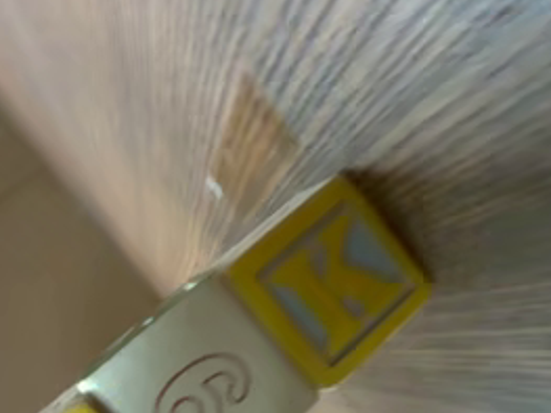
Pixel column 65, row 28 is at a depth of 0.249 meters.
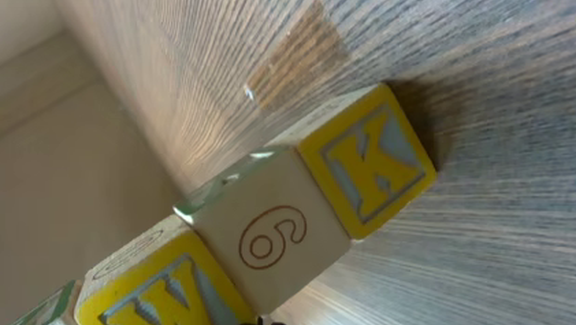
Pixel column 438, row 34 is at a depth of 0.091 meters.
